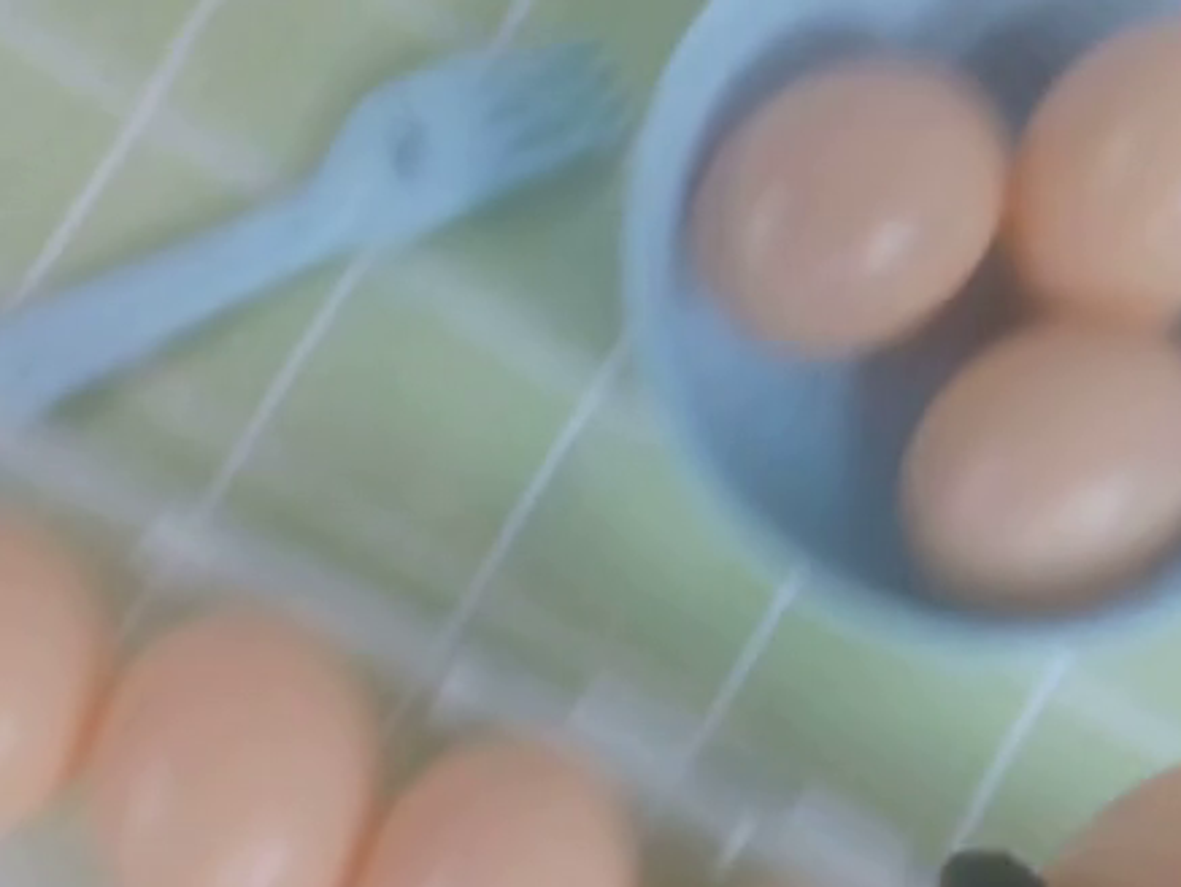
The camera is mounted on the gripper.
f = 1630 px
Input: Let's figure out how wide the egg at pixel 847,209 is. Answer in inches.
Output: roughly 2.1 inches
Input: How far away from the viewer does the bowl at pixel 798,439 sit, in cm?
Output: Close to 27.3 centimeters.
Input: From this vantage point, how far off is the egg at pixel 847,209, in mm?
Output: Depth: 259 millimeters.
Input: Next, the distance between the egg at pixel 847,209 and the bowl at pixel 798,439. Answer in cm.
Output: I get 3.8 centimeters.
